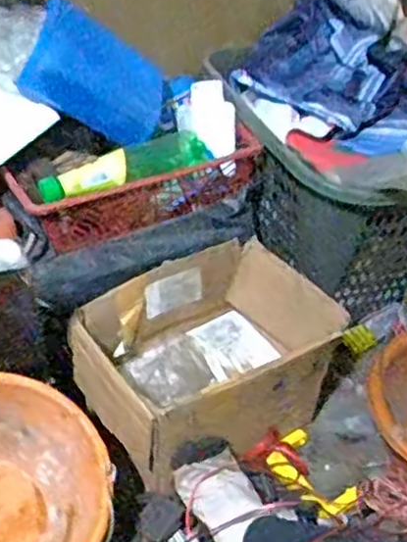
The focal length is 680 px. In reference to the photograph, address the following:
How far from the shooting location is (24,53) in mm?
877

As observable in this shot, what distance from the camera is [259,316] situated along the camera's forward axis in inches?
38.28

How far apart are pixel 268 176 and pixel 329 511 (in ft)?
1.495

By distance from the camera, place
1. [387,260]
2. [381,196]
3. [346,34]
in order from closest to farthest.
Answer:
1. [381,196]
2. [387,260]
3. [346,34]

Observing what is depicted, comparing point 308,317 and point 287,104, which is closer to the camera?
point 308,317

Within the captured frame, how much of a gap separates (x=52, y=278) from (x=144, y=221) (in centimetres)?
14.5

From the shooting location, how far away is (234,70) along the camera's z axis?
106.9cm

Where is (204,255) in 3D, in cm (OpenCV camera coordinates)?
(0.1, -1.9, 94.9)

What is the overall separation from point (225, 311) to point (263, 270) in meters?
0.095

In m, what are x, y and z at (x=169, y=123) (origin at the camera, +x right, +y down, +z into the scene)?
(-0.051, -0.212, 1.044)

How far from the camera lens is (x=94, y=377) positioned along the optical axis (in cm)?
81.9

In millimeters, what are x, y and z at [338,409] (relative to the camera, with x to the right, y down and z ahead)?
(205, 210, 1011)

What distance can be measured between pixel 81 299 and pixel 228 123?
0.325 m

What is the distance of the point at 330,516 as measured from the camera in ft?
2.715

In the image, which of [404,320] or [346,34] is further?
[346,34]

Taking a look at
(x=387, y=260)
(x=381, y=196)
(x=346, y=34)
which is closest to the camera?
(x=381, y=196)

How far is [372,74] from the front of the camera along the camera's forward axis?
3.517ft

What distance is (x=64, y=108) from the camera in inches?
35.77

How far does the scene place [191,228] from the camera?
3.138 feet

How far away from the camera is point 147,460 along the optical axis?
0.792 meters

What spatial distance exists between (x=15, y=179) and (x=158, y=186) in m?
0.183

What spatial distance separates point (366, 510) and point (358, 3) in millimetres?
752

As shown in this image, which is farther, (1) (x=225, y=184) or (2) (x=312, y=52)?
(2) (x=312, y=52)
